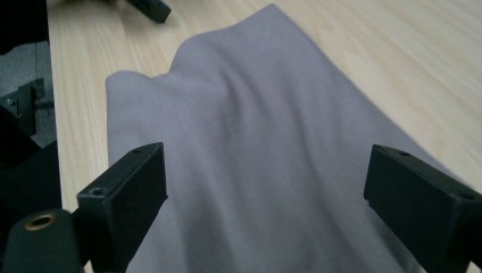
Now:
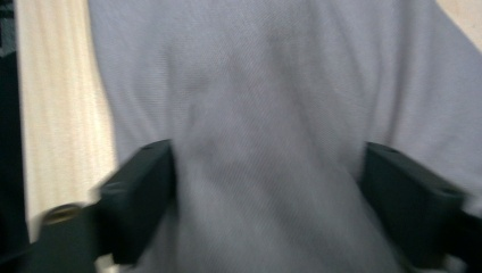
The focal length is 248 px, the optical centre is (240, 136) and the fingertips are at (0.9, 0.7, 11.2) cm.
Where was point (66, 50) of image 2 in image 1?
[87, 142]
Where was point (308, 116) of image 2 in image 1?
[237, 161]
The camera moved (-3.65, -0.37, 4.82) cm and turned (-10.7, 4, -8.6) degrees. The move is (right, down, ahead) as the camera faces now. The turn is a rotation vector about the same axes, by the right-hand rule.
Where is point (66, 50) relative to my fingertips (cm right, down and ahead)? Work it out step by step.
In image 1: (87, 142)
Lens distortion: small, but there's too little parallax to triangulate reliably
Estimated depth ≈ 12.7 cm
Right of the camera = (x - centre x) · depth / focal length = (66 - 240) · 12.7 / 248 = -8.9 cm
Down from the camera = (y - centre y) · depth / focal length = (50 - 136) · 12.7 / 248 = -4.4 cm
Offset = (right, down, depth) - fingertips = (-8.9, -4.4, 12.7) - (0.9, 0.7, 11.2) = (-9.8, -5.1, 1.5) cm
Would the fingertips close on that exact spot? no
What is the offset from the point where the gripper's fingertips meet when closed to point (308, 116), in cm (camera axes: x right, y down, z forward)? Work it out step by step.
In image 1: (237, 161)
Lens distortion: small
With the camera's turn undone = (237, 161) rotated by (10.7, -4, 8.6) degrees = (219, 113)
Shift in x = 219 - 308 = -89 px
Pixels from centre = 219 - 240 = -21 px
Depth = (focal length · move right - pixels from centre · move ahead) / shift = (248 · (-3.65) - (-21) · 4.82) / (-89) = (-905.2 - (-101.22)) / (-89) = -803.98 / (-89) = 9.0 cm
Right of the camera = (x - centre x) · depth / focal length = (308 - 240) · 9.0 / 248 = 2.5 cm
Down from the camera = (y - centre y) · depth / focal length = (116 - 136) · 9.0 / 248 = -0.7 cm
Offset = (right, down, depth) - fingertips = (2.5, -0.7, 9.0) - (0.9, 0.7, 11.2) = (1.6, -1.4, -2.2) cm
Would the fingertips close on that exact spot? no
